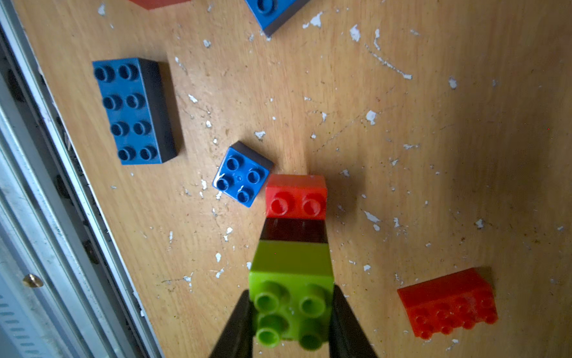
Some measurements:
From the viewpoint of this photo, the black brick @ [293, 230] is 10.5 centimetres away.
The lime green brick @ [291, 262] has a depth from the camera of 8.3 centimetres.
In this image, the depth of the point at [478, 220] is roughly 16.8 centimetres.
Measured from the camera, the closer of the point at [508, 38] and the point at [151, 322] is the point at [508, 38].
